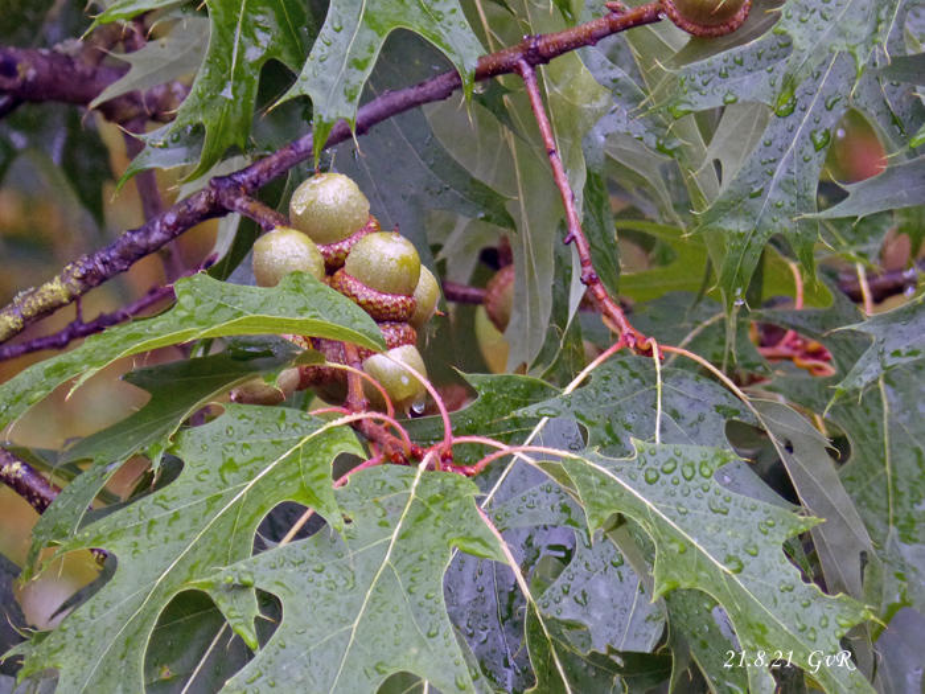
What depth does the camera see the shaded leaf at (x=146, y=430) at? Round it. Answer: Measured from the camera, the shaded leaf at (x=146, y=430) is 36cm away.
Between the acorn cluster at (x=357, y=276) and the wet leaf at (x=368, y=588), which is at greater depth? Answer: In this photo, of the acorn cluster at (x=357, y=276) and the wet leaf at (x=368, y=588), the more distant one is the acorn cluster.
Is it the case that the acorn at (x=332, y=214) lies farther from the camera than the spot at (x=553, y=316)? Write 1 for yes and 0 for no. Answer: 0
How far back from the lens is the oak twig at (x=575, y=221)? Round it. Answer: The z-distance from the camera to the oak twig at (x=575, y=221) is 38cm.
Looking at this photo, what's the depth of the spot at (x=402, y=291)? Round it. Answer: In camera coordinates, the spot at (x=402, y=291) has a depth of 38cm.
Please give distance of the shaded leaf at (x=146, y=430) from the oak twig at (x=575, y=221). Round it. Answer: Going straight from the shaded leaf at (x=146, y=430) to the oak twig at (x=575, y=221) covers 11cm.
